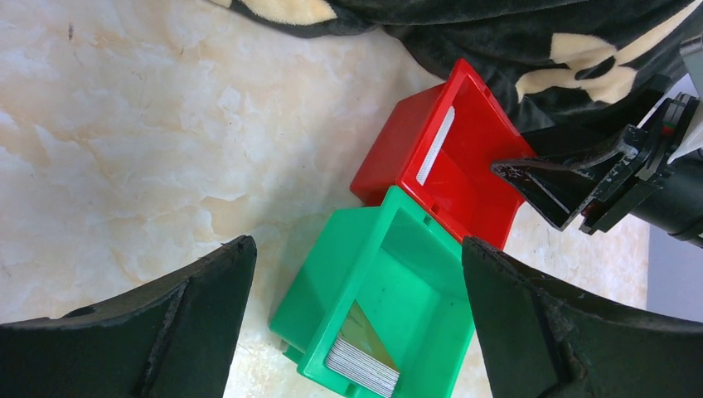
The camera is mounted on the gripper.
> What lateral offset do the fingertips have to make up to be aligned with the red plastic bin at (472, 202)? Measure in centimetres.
Right: 12.0 cm
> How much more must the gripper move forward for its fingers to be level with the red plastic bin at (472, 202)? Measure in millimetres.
159 mm
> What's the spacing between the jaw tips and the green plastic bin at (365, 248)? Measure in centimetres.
6.4 cm
